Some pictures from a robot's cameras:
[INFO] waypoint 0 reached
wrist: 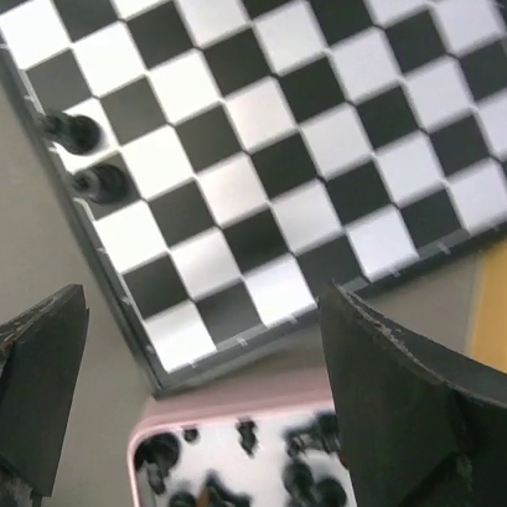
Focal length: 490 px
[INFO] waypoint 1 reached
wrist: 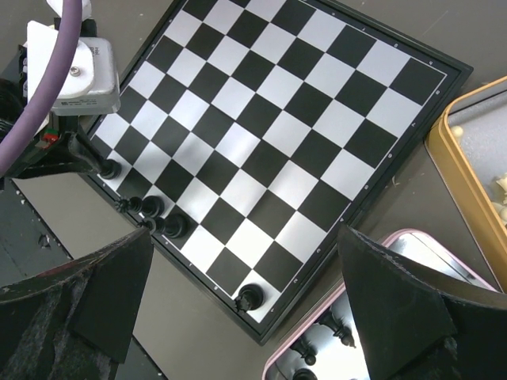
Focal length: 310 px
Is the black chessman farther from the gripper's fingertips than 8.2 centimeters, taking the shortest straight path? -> yes
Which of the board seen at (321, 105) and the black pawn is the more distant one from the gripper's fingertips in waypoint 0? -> the board
